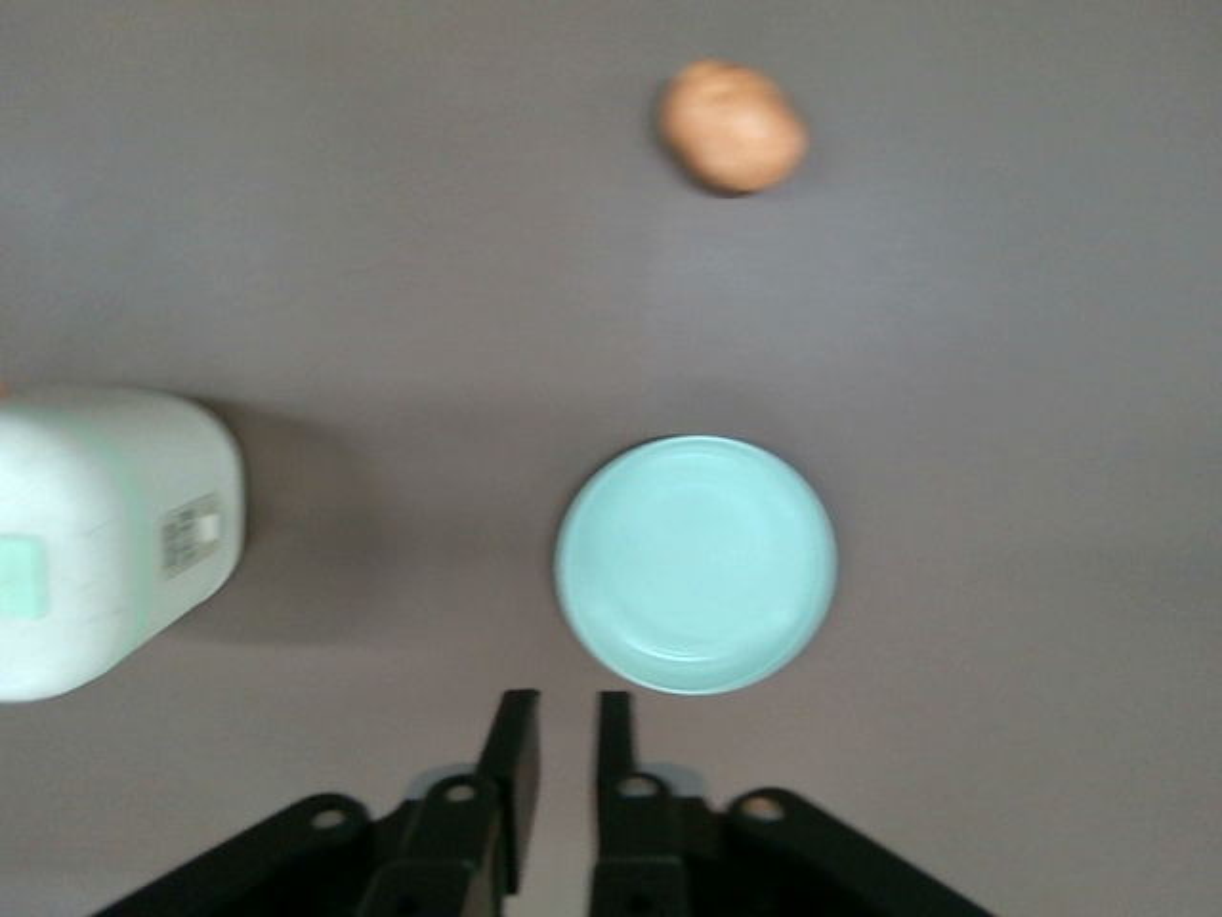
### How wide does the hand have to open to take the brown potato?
7.6 centimetres

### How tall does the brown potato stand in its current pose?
4.9 centimetres

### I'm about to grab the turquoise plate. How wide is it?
20.6 centimetres

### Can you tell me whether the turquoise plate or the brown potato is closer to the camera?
The brown potato

